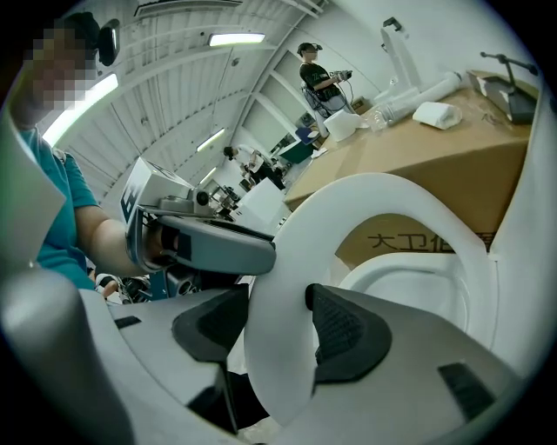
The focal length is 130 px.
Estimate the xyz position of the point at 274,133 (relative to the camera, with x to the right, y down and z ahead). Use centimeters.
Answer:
(-20.8, -311.0, 415.2)

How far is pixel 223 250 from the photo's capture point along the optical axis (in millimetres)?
84

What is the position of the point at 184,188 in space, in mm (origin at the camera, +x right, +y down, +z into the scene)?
(-116, -40, 136)

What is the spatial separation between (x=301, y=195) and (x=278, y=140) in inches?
192.95

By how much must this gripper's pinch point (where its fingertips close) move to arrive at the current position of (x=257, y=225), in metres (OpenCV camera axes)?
(-0.474, 0.043, 2.577)

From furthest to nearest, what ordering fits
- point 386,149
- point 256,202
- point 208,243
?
point 256,202
point 386,149
point 208,243

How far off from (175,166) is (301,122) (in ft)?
13.818

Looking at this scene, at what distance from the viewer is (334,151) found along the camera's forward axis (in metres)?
0.435

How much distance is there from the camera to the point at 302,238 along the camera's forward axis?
0.354ft

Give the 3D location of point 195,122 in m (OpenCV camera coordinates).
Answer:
(-2.039, -2.375, 2.375)

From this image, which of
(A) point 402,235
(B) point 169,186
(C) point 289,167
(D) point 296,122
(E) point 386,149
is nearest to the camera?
(B) point 169,186

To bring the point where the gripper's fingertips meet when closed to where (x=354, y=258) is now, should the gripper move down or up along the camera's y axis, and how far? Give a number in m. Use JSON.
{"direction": "down", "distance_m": 0.113}

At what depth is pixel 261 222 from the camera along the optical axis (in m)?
2.466

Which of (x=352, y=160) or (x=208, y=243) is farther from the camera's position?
(x=352, y=160)

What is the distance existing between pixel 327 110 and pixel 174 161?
4.171m

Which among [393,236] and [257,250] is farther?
[393,236]

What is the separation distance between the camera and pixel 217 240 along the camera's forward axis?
8.3 cm

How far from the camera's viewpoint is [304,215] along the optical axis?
111 mm

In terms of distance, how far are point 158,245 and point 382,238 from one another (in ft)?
1.527

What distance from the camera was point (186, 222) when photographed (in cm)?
8.7

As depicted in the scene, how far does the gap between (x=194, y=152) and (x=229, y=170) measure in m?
2.091

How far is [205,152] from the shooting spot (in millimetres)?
4376

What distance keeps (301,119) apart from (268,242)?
4.615 meters

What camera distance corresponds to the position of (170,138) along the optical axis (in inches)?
81.85

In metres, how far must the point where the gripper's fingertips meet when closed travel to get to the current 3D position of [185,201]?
0.125

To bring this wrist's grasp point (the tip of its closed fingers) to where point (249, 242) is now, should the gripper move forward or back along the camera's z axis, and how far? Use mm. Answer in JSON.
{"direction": "back", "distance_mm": 20}
